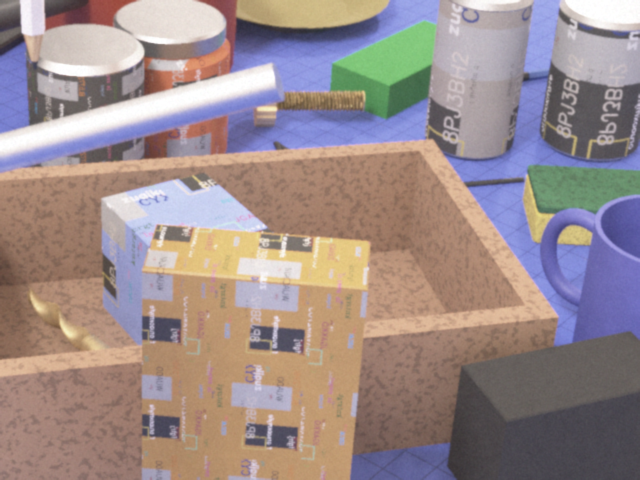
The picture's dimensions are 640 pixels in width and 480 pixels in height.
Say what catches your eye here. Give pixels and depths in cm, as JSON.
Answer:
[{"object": "mug", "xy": [605, 268], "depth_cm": 78.8}, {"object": "bolt", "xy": [309, 104], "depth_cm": 106.4}]

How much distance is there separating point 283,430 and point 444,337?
14.0cm

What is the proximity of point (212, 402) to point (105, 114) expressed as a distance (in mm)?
232

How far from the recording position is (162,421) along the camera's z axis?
2.030 ft

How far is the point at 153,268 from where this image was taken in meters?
0.58

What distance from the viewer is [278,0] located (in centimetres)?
127.3

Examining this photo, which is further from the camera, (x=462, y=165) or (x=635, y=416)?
(x=462, y=165)

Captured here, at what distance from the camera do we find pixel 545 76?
3.845 feet

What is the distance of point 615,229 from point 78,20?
1.457ft

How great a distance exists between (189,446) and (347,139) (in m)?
0.47

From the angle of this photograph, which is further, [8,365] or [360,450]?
[360,450]

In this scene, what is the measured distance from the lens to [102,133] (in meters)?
0.41

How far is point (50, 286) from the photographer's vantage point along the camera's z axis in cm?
86.6

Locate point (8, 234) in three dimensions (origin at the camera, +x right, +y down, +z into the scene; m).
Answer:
(-0.183, -0.003, 0.845)

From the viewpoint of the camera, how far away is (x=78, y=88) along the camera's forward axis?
2.902ft

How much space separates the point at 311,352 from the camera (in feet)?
1.95

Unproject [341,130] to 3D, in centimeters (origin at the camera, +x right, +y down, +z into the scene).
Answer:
(1.6, -8.2, 107.3)

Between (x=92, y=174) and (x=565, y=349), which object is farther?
(x=92, y=174)
